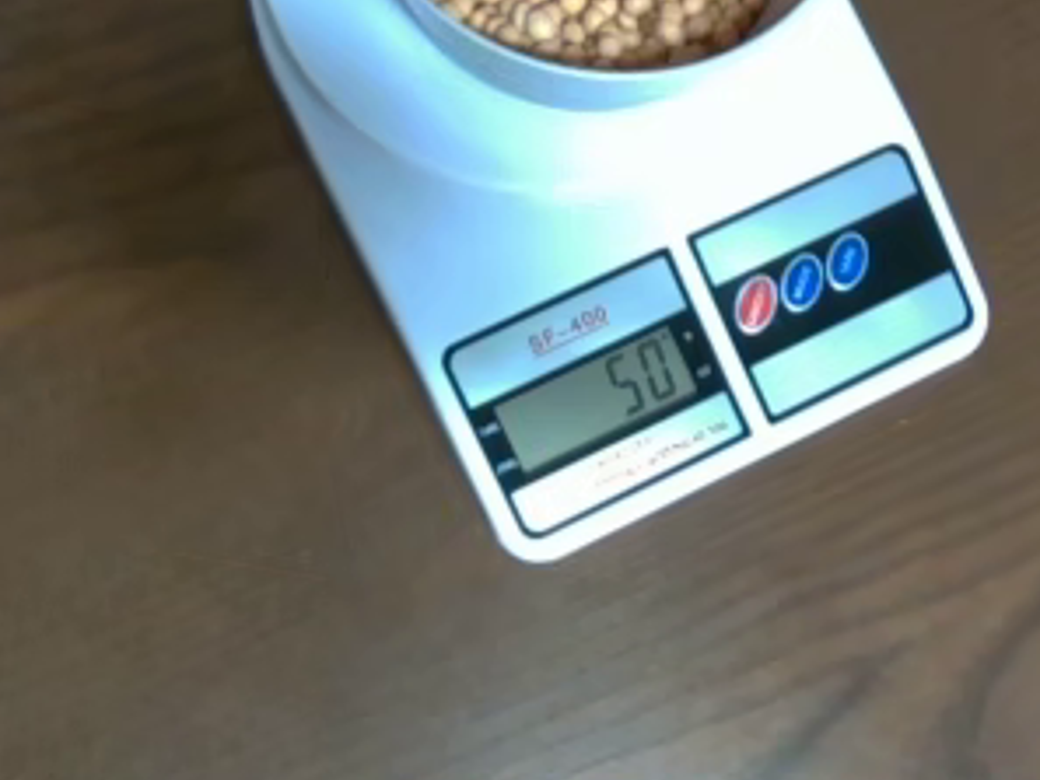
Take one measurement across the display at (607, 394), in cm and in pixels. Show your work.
True size ≈ 5.0 cm
Edges: (511, 440), (679, 361)
Apparent size = √((679 − 511)² + (440 − 361)²) = 186 px
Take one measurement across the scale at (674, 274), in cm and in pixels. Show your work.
True size ≈ 15.0 cm
Edges: (358, 243), (849, 4)
Apparent size = √((849 − 358)² + (243 − 4)²) = 546 px
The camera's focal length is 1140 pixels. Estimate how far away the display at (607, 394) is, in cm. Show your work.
Distance from the camera = focal length × true size / apparent size = 1140 × 5.0 / 186 = 30.6 cm
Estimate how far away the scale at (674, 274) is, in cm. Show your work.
Distance from the camera = focal length × true size / apparent size = 1140 × 15.0 / 546 = 31.3 cm
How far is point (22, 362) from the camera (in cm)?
30.4
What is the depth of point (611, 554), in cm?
31.9
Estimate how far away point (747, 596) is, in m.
0.322
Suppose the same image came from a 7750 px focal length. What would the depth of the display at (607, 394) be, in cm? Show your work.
Distance from the camera = focal length × true size / apparent size = 7750 × 5.0 / 186 = 208.3 cm
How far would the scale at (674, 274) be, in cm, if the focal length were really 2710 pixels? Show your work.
Distance from the camera = focal length × true size / apparent size = 2710 × 15.0 / 546 = 74.5 cm
